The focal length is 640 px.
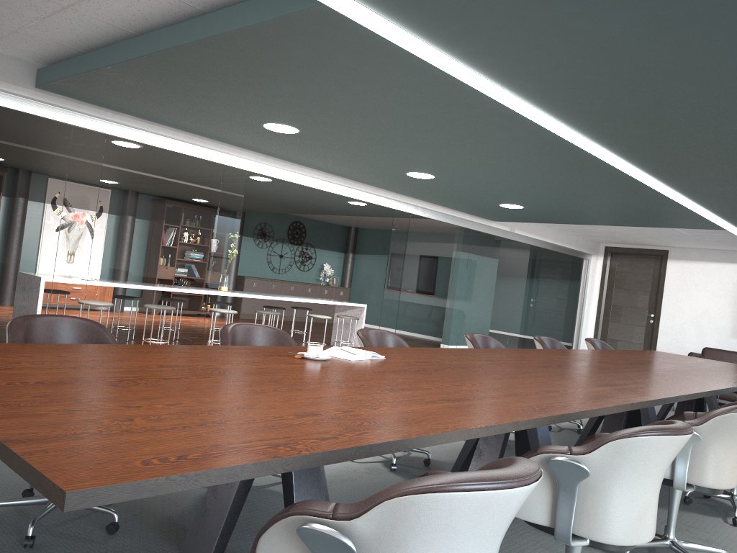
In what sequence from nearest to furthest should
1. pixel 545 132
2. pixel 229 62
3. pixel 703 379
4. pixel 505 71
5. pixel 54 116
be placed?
pixel 505 71
pixel 229 62
pixel 545 132
pixel 703 379
pixel 54 116

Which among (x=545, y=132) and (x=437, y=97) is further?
(x=545, y=132)

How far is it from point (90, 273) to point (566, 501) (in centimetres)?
387

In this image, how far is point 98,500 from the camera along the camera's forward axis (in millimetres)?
969

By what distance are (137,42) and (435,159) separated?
7.62 ft

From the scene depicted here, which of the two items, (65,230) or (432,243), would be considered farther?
(432,243)

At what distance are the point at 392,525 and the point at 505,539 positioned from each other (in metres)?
1.98

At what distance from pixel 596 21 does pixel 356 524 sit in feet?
6.03

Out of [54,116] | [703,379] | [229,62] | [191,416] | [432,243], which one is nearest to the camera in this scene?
[191,416]

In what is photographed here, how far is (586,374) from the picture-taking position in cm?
351

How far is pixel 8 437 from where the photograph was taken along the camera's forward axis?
115cm

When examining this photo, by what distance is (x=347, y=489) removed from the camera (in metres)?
3.24

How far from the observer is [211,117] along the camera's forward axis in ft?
14.4

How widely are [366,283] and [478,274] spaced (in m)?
6.30

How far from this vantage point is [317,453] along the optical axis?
1303 mm

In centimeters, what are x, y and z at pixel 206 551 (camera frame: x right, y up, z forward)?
(-48, -82, 191)

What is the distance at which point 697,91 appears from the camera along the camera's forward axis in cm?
269

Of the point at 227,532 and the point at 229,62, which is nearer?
the point at 227,532

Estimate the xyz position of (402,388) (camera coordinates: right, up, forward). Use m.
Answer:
(0.12, -0.39, 2.24)

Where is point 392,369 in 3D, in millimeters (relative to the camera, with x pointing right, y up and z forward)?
(102, -392, 2704)

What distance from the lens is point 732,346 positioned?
949 centimetres

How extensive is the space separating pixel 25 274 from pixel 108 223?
67cm

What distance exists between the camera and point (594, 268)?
35.7ft
